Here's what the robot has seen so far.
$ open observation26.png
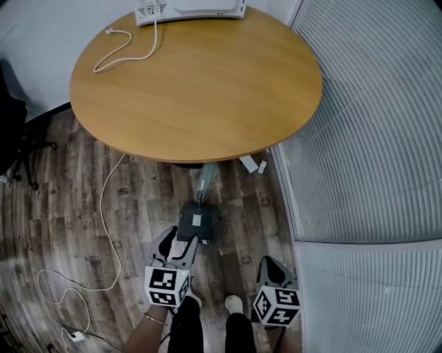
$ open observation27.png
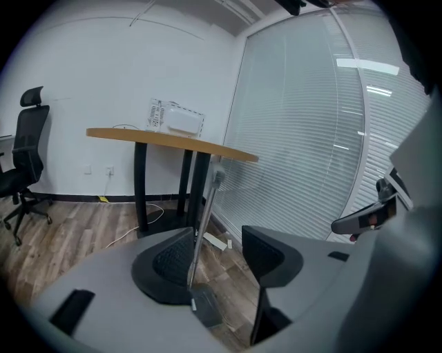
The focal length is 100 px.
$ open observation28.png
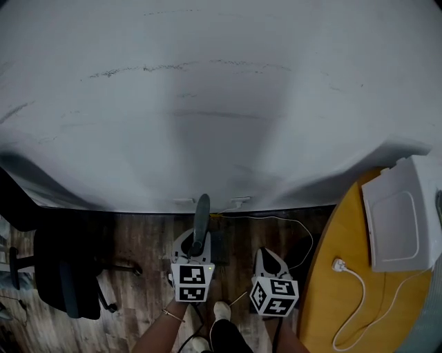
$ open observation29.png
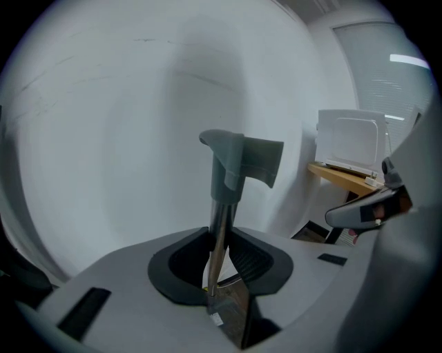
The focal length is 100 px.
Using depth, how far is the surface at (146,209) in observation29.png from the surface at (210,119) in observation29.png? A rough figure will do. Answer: The actual distance between the surface at (146,209) in observation29.png and the surface at (210,119) in observation29.png is close to 26 centimeters.
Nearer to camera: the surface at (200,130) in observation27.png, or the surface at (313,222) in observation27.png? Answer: Between the surface at (200,130) in observation27.png and the surface at (313,222) in observation27.png, the one more in the foreground is the surface at (313,222) in observation27.png.
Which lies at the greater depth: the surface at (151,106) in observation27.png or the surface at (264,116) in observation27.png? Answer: Of the surface at (151,106) in observation27.png and the surface at (264,116) in observation27.png, the more remote from the camera is the surface at (264,116) in observation27.png.
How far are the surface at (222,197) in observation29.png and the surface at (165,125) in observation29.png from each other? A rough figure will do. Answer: The surface at (165,125) in observation29.png lies at a distance from the surface at (222,197) in observation29.png of about 20 centimeters.
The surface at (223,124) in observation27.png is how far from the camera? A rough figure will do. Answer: The camera sees the surface at (223,124) in observation27.png at a depth of 106 centimeters.
